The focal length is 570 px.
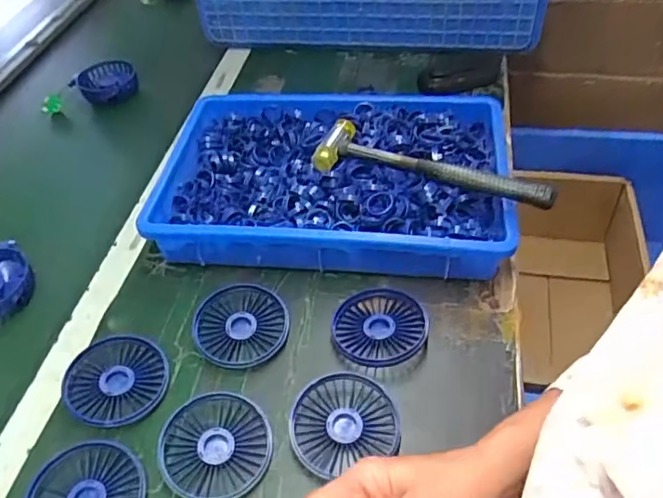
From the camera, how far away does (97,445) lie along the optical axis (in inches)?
18.09

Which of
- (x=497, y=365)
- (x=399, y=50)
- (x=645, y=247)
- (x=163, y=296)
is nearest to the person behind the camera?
(x=497, y=365)

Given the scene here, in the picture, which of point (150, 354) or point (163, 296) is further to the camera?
point (163, 296)

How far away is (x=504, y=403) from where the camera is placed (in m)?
0.485

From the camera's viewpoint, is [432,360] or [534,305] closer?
[432,360]

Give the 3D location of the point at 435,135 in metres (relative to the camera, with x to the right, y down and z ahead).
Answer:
(0.111, -0.121, 0.611)

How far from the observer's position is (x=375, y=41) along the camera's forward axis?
2.900 feet

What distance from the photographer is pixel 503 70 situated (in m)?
0.820

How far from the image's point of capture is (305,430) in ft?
1.531

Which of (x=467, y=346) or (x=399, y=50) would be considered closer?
(x=467, y=346)

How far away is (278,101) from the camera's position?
69.5 centimetres

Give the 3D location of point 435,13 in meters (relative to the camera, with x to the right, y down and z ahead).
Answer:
(0.154, -0.346, 0.841)

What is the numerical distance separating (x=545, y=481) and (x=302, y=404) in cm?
21.9

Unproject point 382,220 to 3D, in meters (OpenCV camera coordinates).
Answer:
(0.048, -0.027, 0.546)

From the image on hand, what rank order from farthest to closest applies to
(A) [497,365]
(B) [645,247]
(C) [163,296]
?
(B) [645,247] → (C) [163,296] → (A) [497,365]

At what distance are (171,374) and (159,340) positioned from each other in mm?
37

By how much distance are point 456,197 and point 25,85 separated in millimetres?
1052

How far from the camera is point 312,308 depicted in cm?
55.8

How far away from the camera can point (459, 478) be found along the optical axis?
0.360m

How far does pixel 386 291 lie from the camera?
0.554 meters

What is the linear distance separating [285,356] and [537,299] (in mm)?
665

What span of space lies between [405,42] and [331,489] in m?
0.704

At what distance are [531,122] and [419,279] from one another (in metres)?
0.623
